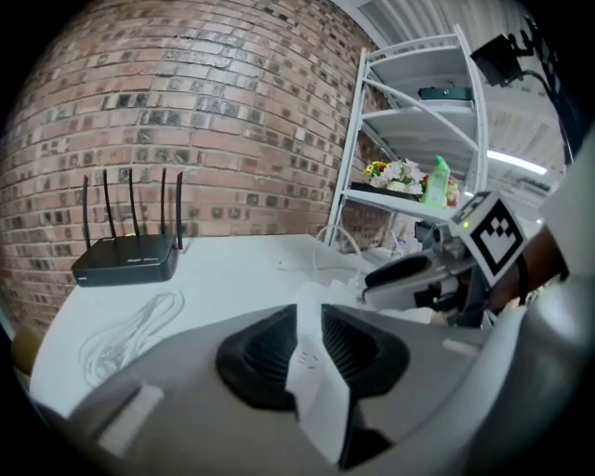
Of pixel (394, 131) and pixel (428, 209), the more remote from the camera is pixel (394, 131).
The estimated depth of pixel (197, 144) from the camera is 13.1 in.
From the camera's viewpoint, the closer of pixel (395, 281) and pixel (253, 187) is pixel (395, 281).
